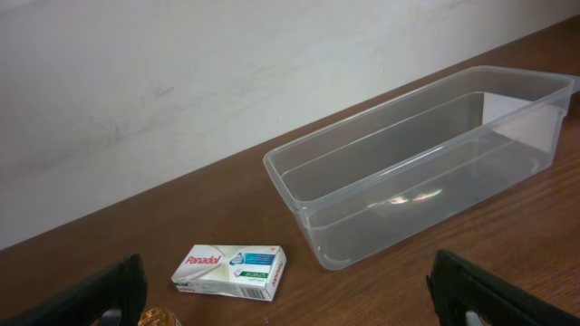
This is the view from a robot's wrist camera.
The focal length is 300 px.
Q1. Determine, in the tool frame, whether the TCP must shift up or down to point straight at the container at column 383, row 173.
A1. down

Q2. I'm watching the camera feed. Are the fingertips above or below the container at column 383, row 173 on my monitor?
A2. below

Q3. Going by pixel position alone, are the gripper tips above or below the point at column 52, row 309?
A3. above

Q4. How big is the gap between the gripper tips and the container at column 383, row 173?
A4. 18 centimeters

